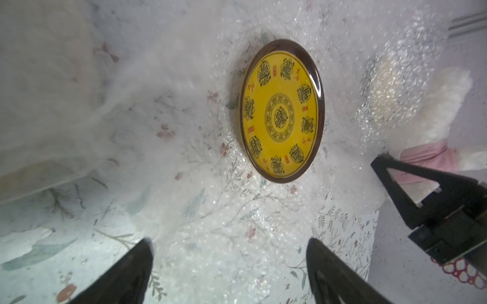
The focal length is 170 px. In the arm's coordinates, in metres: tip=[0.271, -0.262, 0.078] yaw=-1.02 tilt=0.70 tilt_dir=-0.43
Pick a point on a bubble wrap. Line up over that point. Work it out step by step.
Bubble wrap: pixel (210, 210)
Where the gripper would land: (186, 204)
Gap right in the image ≈ 0.023 m
Gap up in the image ≈ -0.011 m
Image right, in the arm's axes = (cos(yaw), sin(yaw)) = (cos(-1.02), sin(-1.02)) = (0.523, -0.852)
Image up, in the arm's axes = (-sin(yaw), cos(yaw)) = (0.852, 0.523)
Move = gap right × image right + gap up × image up = 0.023 × (0.523, -0.852) + (-0.011) × (0.852, 0.523) = (0.003, -0.025) m
New position = tip + move = (0.271, -0.262) + (0.003, -0.025) = (0.274, -0.287) m
Length of the move = √(0.003² + (-0.025)²) = 0.025 m
Lined up to begin with (within 0.02 m)? 0.025 ≥ 0.02, so no
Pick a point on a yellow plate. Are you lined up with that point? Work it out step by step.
Yellow plate: pixel (281, 110)
Where the gripper would land: (186, 204)
Gap right in the image ≈ 0.117 m
Gap up in the image ≈ 0.084 m
Image right, in the arm's axes = (cos(yaw), sin(yaw)) = (cos(-1.02), sin(-1.02)) = (0.523, -0.852)
Image up, in the arm's axes = (-sin(yaw), cos(yaw)) = (0.852, 0.523)
Move = gap right × image right + gap up × image up = 0.117 × (0.523, -0.852) + 0.084 × (0.852, 0.523) = (0.133, -0.056) m
New position = tip + move = (0.271, -0.262) + (0.133, -0.056) = (0.404, -0.318) m
Length of the move = √(0.133² + (-0.056)²) = 0.144 m
Lined up (within 0.02 m)? 0.144 ≥ 0.02, so no
